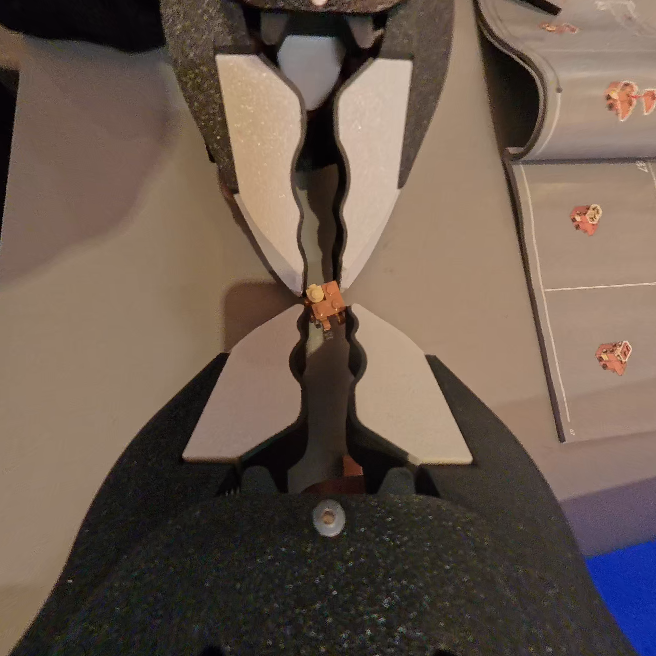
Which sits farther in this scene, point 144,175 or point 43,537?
point 144,175

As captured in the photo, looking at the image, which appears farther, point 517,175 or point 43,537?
point 517,175

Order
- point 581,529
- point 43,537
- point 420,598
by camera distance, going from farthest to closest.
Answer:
point 581,529 → point 43,537 → point 420,598

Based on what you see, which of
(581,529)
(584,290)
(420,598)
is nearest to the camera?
(420,598)

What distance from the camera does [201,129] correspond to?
0.10 meters

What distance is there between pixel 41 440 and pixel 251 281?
5.41 inches

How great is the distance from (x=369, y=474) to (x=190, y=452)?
0.05 m

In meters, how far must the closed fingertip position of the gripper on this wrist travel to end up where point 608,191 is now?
0.22

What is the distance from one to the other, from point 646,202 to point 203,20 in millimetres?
284

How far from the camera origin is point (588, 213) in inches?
7.41

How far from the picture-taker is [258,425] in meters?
0.07

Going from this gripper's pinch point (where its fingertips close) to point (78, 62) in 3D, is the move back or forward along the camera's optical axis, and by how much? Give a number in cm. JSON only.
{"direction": "forward", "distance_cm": 3.3}

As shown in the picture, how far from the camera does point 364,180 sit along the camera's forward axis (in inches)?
4.46

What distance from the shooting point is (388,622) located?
3.9cm

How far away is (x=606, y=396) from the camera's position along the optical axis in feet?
0.56

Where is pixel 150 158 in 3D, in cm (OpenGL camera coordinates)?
(-11.1, 10.6, -17.2)

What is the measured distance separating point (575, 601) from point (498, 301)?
0.16 metres

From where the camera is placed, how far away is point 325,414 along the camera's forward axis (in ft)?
0.52

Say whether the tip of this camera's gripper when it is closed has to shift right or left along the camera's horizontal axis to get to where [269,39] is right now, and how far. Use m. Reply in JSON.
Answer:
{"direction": "left", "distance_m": 0.018}

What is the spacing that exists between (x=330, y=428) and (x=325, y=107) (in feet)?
0.53

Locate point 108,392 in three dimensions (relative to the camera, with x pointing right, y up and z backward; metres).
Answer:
(-0.120, -0.035, -0.151)

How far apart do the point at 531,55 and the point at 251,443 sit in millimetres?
263

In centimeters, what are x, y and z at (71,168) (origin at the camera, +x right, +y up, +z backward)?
(-15.5, 9.7, -16.7)

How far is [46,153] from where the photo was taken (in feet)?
0.55

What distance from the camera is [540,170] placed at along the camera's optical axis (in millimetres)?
189

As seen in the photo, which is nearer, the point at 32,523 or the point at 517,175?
the point at 32,523

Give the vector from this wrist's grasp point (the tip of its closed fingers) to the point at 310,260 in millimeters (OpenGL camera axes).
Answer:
(-11, 33, -28)
